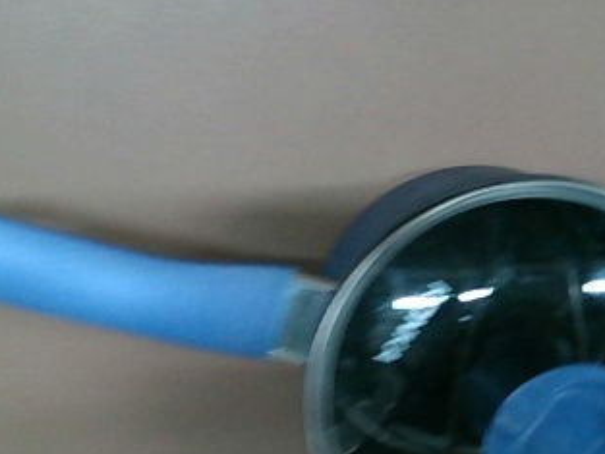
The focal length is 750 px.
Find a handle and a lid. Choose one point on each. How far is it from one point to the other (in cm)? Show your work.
Handle: at (203, 306), depth ≈ 27.8 cm
Lid: at (530, 340), depth ≈ 29.8 cm
Gap across the image ≈ 12.7 cm
Depth gap = 29.8 - 27.8 = 2.0 cm
Total distance = √(gap across the image² + depth gap²) = √(12.7² + 2.0²) = 12.9 cm
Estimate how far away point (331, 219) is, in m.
0.360
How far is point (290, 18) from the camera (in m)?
0.336
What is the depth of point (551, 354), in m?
0.301
